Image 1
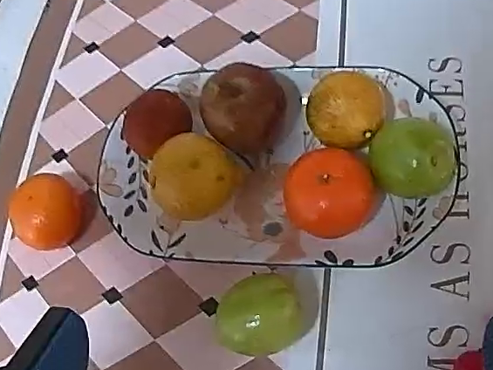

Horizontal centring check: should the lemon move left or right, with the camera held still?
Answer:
left
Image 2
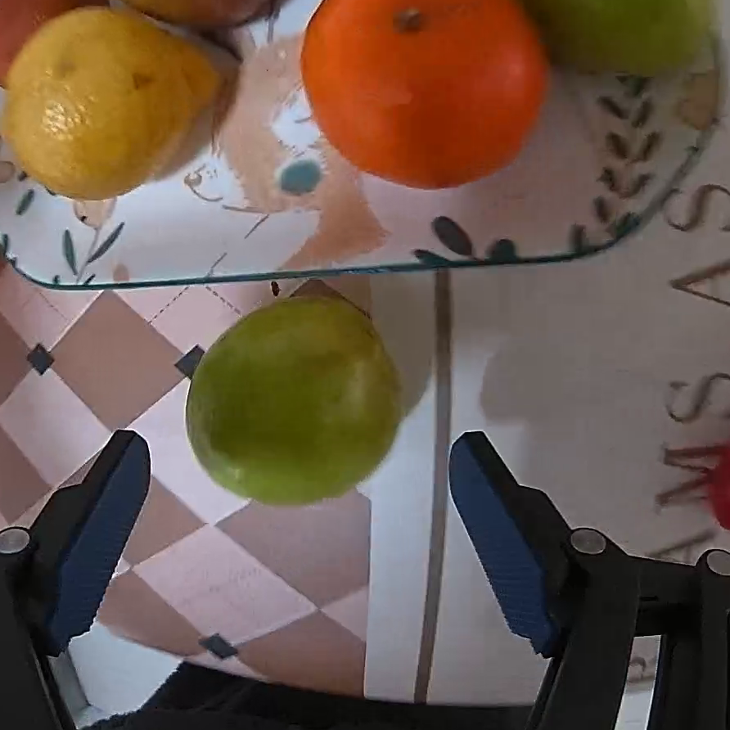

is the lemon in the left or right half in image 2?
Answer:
left
